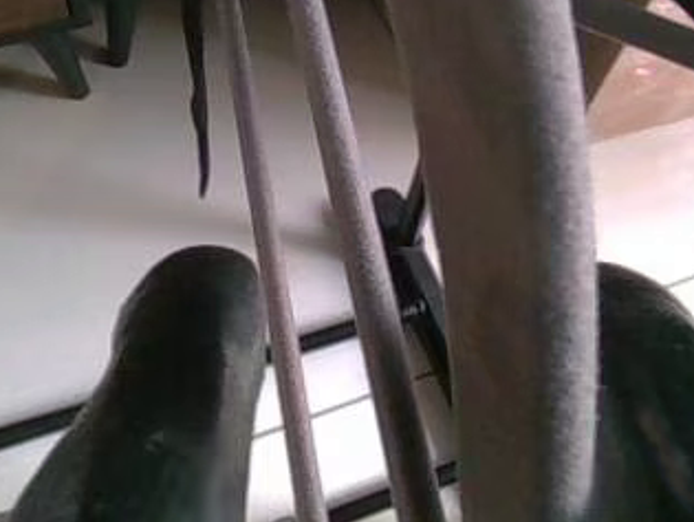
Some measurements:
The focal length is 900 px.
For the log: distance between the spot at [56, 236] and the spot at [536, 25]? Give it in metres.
0.820 m
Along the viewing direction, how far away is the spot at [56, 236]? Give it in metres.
0.825 m
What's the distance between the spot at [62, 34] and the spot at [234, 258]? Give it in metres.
0.812 m
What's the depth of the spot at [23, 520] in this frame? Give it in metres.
0.064 m
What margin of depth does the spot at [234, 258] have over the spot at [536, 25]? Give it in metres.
0.042 m
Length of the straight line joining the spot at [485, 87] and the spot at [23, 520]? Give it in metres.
0.044 m
